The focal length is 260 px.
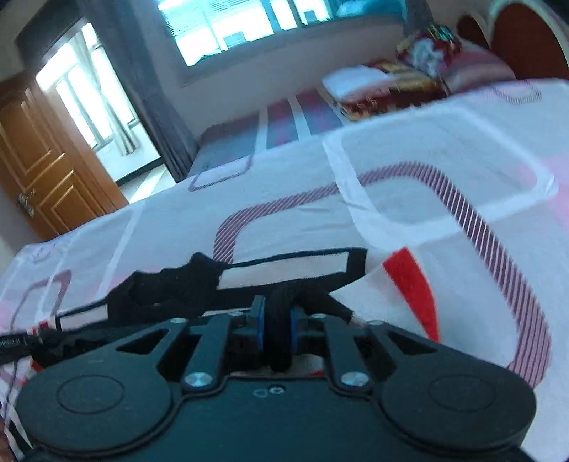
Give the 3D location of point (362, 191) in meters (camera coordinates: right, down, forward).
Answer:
(0.084, -0.051, 0.256)

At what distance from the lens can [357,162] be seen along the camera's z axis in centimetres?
29.1

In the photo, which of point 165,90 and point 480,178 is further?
point 165,90

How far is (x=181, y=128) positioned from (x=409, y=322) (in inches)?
72.74

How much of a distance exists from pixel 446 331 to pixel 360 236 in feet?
0.354

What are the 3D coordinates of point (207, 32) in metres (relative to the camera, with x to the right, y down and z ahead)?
(-0.511, -1.474, 1.379)

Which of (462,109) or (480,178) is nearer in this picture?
(480,178)

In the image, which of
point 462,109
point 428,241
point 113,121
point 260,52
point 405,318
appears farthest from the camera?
point 113,121

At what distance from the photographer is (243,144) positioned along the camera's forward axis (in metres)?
1.260

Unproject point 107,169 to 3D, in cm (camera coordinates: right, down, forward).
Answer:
(-246.0, -103.9, 310.9)

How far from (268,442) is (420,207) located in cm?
22.7

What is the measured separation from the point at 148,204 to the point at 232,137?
110.9 centimetres

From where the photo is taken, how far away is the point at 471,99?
308 millimetres

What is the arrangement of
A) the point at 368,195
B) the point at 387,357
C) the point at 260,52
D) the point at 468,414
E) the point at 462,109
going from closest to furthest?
the point at 468,414
the point at 387,357
the point at 368,195
the point at 462,109
the point at 260,52

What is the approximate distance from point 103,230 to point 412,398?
1.740 feet

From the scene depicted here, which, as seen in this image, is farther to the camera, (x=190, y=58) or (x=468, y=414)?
(x=190, y=58)

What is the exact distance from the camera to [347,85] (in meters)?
1.023

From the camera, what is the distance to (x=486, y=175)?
0.670ft

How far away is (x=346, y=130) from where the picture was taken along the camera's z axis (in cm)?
35.5

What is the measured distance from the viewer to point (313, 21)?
1269 mm

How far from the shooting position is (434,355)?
61 millimetres

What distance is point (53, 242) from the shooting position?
521mm

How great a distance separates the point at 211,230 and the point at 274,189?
8.9cm
